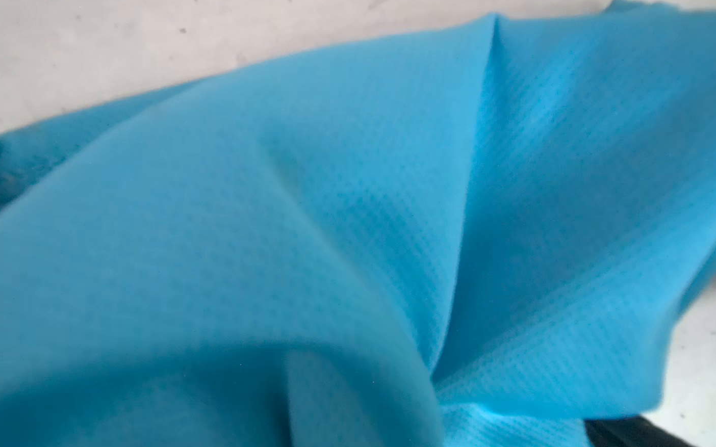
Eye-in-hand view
The spot at pixel [572, 434] lies at roughly 4.1 inches from the camera.
In this image, the depth of the spot at pixel [441, 6] is roughly 3.7 inches.
Seen from the camera, the spot at pixel [53, 126] lies at a depth of 2.9 inches.
The range from the camera to the spot at pixel [351, 42] is 3.4 inches.
In the real scene, the spot at pixel [441, 6] and the spot at pixel [53, 126] are separated by 4.0 inches, point to point.
In camera coordinates, the spot at pixel [42, 167] has a depth of 2.9 inches.
The spot at pixel [661, 186] appears at a camera distance of 2.9 inches.
The estimated distance from the spot at pixel [351, 42] to the spot at pixel [514, 38] is 1.6 inches.
